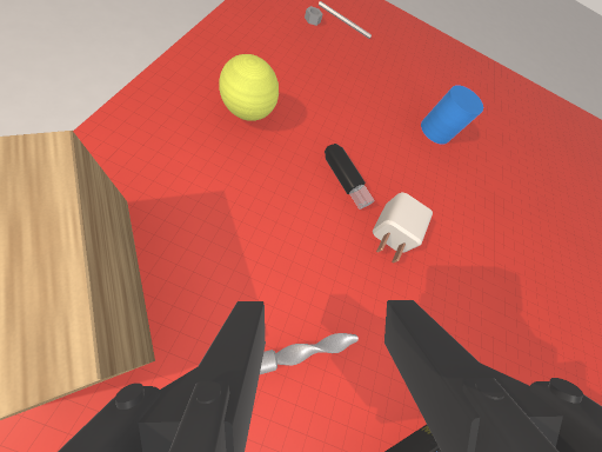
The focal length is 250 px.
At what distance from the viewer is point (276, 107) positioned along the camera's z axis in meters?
0.21

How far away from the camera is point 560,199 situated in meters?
0.27

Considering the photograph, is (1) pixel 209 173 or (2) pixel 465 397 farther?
(1) pixel 209 173

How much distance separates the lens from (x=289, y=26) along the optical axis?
26.3 cm

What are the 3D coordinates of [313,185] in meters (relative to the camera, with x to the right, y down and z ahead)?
(0.009, -0.031, 0.193)

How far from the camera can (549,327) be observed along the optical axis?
7.74 inches

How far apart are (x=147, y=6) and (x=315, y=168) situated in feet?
4.88

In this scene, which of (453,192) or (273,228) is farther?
(453,192)

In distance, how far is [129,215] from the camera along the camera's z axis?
151 mm

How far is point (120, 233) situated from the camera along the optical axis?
0.12 meters

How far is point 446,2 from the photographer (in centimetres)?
195.3

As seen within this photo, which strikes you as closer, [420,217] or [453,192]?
[420,217]

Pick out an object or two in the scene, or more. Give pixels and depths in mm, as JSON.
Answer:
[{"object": "plug", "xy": [348, 175], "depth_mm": 189}, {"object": "ball", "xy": [248, 87], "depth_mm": 167}, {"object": "block", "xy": [64, 274], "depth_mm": 80}, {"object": "cylinder", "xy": [452, 114], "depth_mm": 223}, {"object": "charger", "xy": [402, 224], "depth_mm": 167}, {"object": "nut", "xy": [313, 15], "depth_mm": 267}]

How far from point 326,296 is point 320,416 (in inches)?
2.49

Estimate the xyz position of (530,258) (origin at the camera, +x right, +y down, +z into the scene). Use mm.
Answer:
(201, 28, 221)

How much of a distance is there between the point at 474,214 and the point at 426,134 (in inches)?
3.51

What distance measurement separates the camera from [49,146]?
0.10 m

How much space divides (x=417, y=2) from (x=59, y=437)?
2600mm
